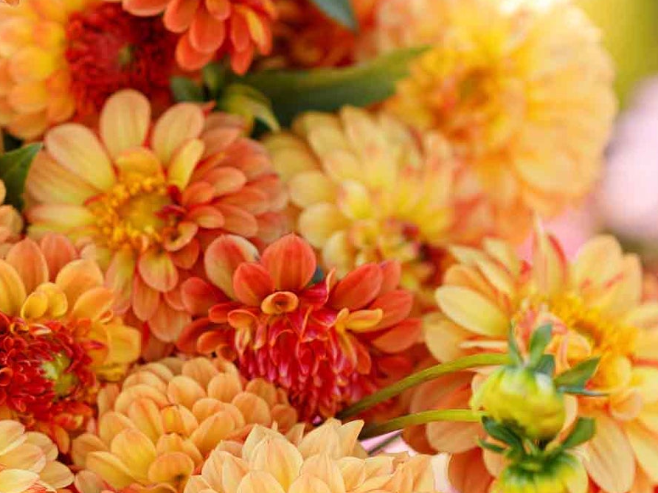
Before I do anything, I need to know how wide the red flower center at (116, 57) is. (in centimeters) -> 3.2 centimeters
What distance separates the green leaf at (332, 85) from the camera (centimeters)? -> 71.0 centimeters
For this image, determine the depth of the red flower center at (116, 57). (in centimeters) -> 67.0 centimeters
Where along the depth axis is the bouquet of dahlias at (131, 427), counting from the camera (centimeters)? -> 60.5 centimeters
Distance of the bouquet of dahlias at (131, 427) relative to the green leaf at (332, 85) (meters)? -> 0.165 meters
